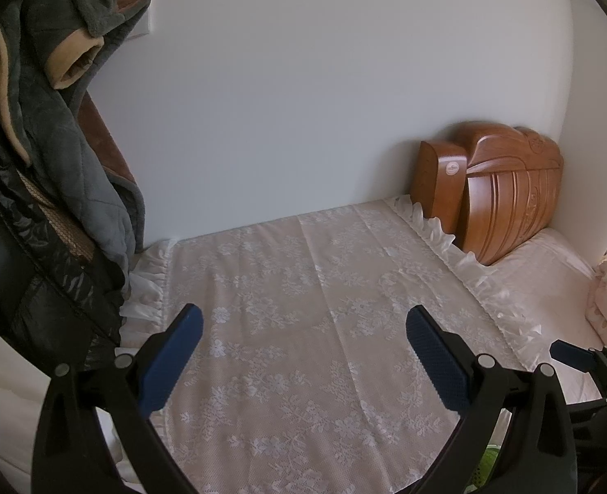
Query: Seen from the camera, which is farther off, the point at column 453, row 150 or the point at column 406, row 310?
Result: the point at column 453, row 150
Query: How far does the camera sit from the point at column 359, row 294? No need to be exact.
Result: approx. 45cm
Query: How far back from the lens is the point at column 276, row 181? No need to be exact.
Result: approx. 56cm
